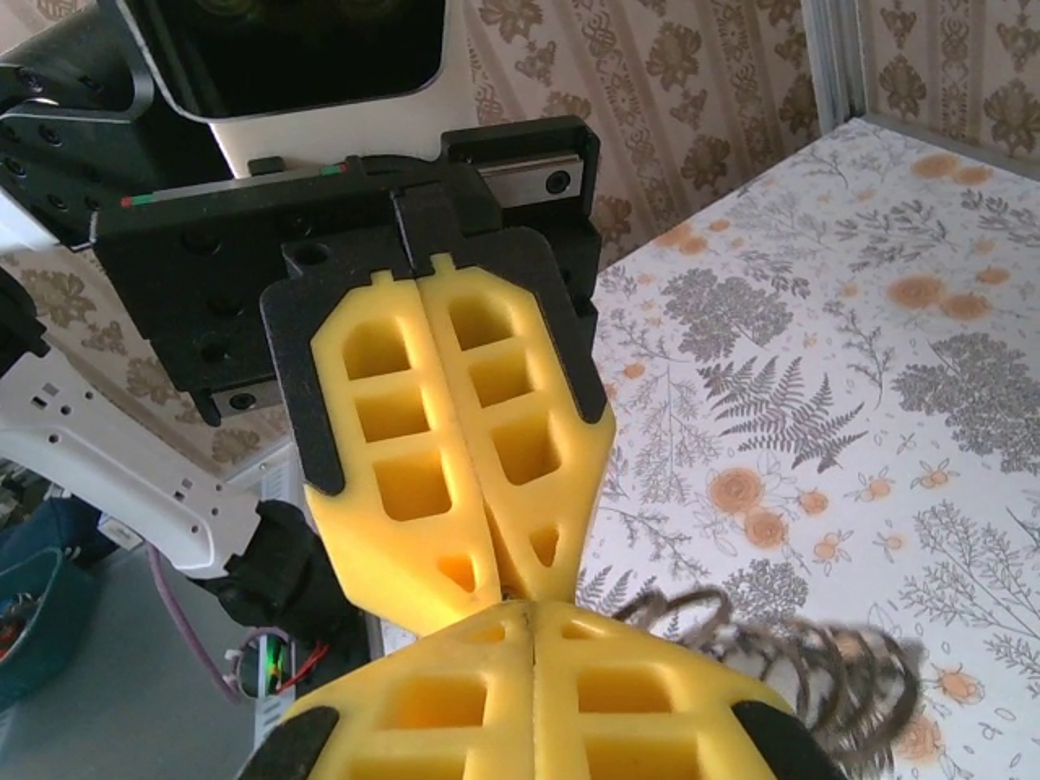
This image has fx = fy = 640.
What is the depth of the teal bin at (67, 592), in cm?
74.3
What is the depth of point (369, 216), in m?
0.124
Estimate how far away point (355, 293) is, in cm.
11.0
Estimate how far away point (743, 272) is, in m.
0.654
